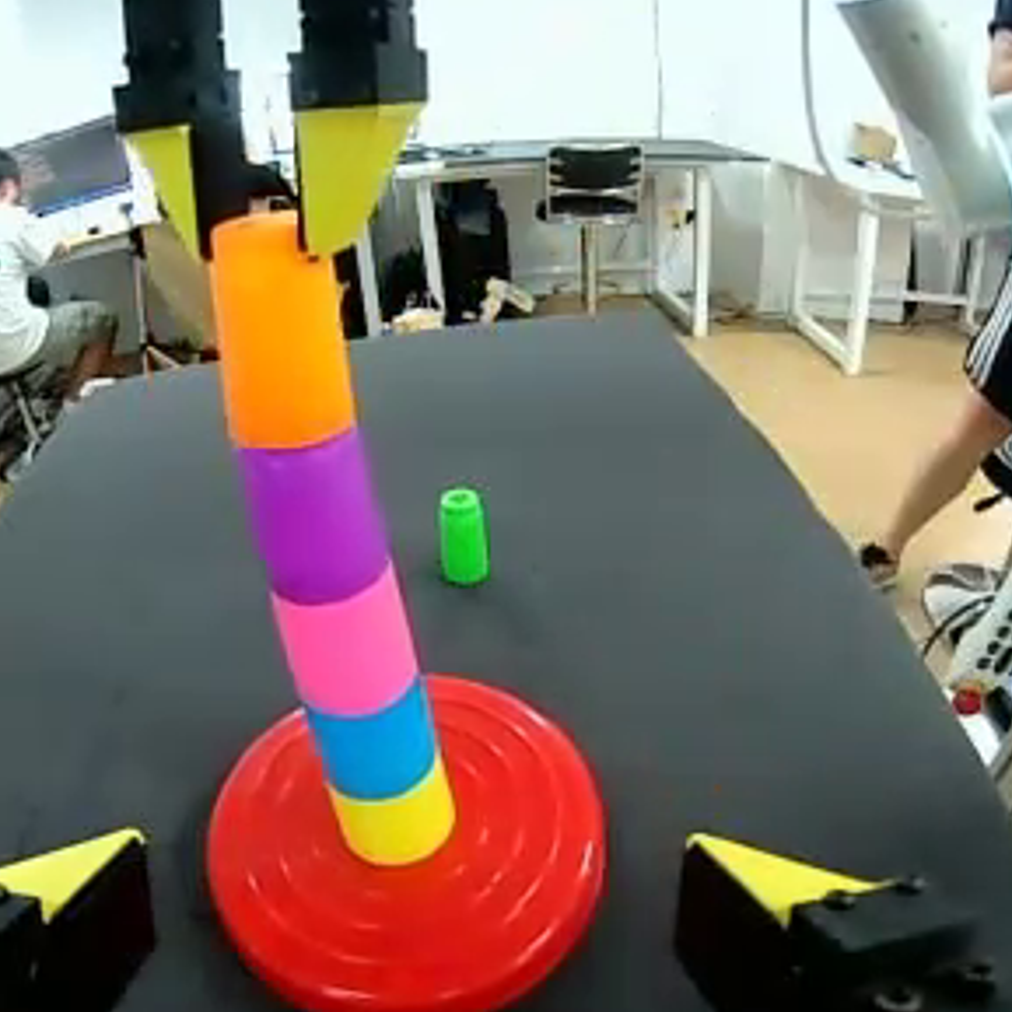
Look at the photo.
will need to grip the purple cylinder at pixel column 313, row 506, how wide is it
(in millimetres) Number only.
Answer:
34
I want to know how far the green cylinder at pixel column 460, row 506 is from the orange plastic cylinder at pixel column 288, row 400. (in millimetres) Number only.
Answer:
257
